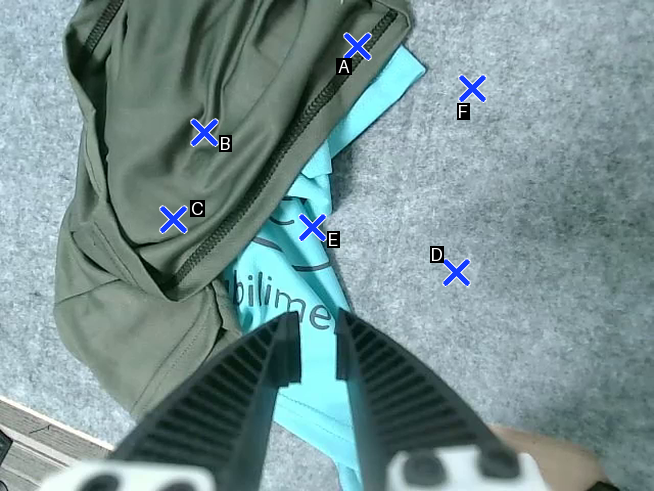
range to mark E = 25 cm.
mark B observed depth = 23 cm.
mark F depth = 24 cm.
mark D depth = 24 cm.
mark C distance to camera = 24 cm.
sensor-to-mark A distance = 24 cm.
